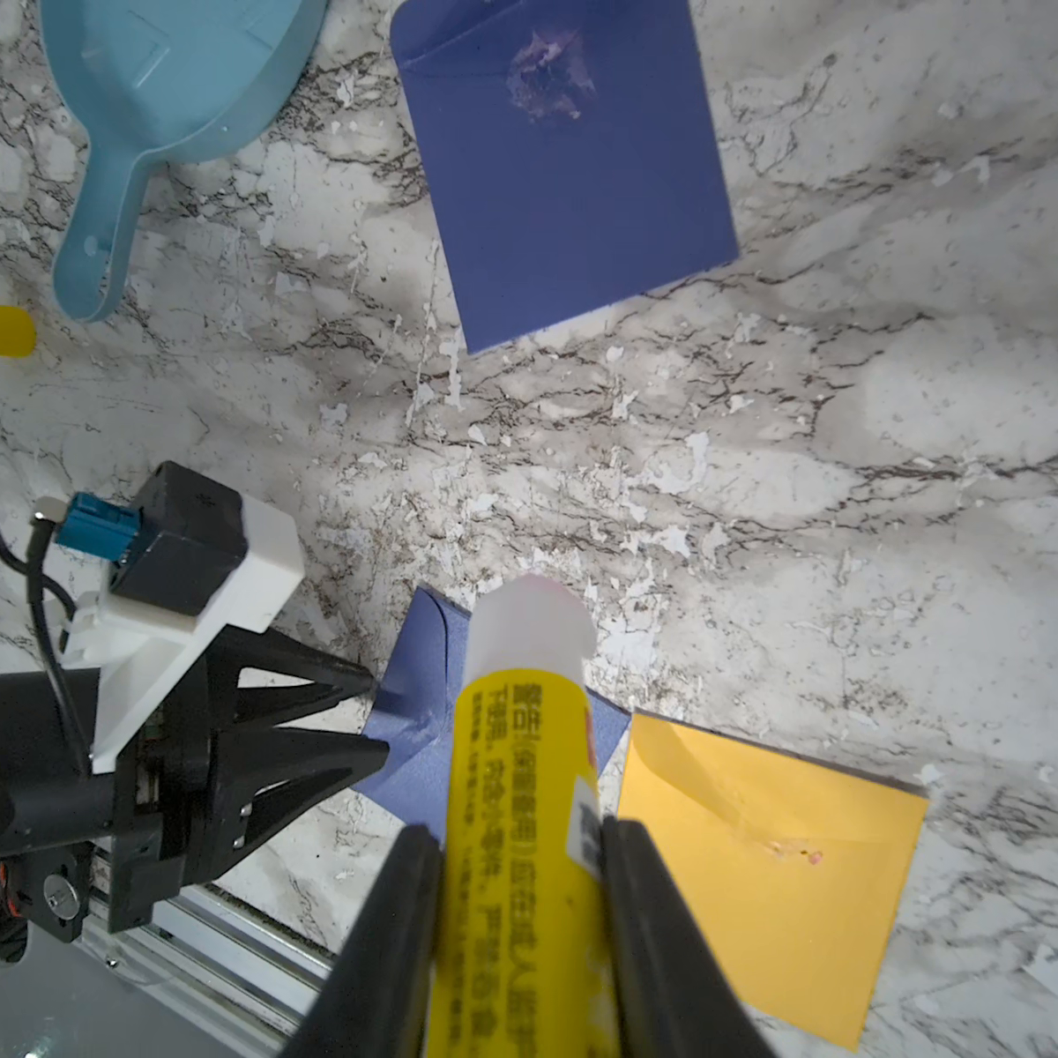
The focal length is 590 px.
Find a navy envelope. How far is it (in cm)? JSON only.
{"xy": [557, 93], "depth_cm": 22.6}
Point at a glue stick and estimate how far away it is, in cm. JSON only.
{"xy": [522, 986], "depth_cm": 6.1}
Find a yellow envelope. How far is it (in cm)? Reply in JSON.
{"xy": [786, 839], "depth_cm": 23.9}
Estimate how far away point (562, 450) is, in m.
0.246
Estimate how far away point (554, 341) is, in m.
0.241
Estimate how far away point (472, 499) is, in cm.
26.3
